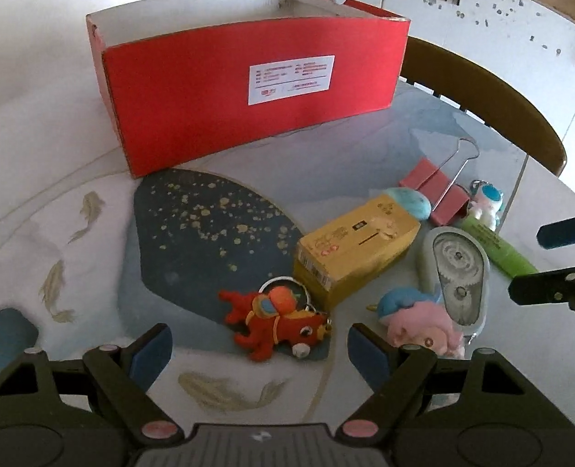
Prompt: which of the point at [228, 159] and the point at [218, 206] does the camera see from farther away
Response: The point at [228, 159].

Prompt: I'm checking: the point at [351, 313] further than 27 cm from the camera? Yes or no?
Response: No.

Prompt: Tell me how far into the scene the yellow carton sits, measured from the camera. No need to be exact. If something is missing from the image, reply "None".
Response: Roughly 17 cm.

